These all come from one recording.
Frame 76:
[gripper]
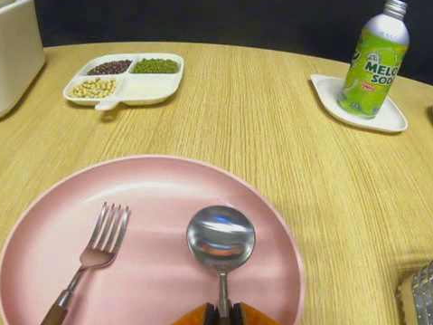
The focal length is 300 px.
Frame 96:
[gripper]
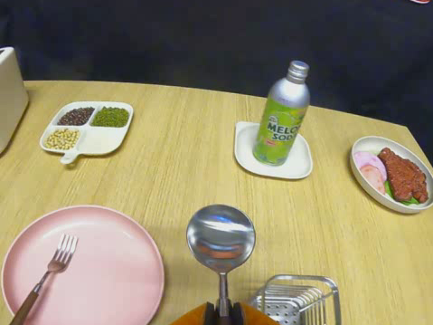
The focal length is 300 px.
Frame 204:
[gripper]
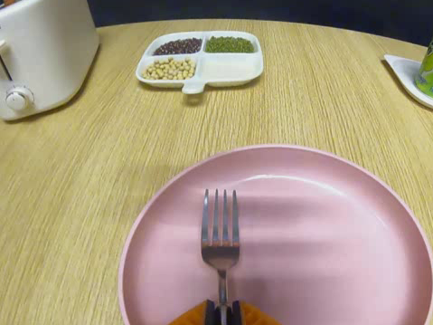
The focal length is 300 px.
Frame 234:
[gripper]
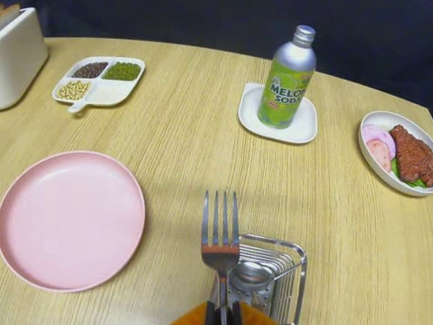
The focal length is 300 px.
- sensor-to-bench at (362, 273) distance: 32.4 centimetres.
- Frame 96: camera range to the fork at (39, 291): 25.2 centimetres.
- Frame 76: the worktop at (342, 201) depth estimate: 25.4 centimetres.
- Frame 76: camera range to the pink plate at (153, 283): 18.0 centimetres.
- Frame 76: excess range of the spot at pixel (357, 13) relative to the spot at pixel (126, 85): 13.0 centimetres.
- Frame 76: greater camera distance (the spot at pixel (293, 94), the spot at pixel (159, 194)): The spot at pixel (293, 94).
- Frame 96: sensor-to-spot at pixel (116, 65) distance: 69.8 centimetres.
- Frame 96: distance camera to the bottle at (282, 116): 40.3 centimetres.
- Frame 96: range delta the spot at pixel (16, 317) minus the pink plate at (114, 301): -7.5 centimetres.
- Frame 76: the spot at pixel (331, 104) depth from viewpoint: 38.4 centimetres.
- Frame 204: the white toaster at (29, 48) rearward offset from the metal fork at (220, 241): 6.0 centimetres.
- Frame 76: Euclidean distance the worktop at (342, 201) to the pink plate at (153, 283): 18.3 centimetres.
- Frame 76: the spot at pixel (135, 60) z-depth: 42.7 centimetres.
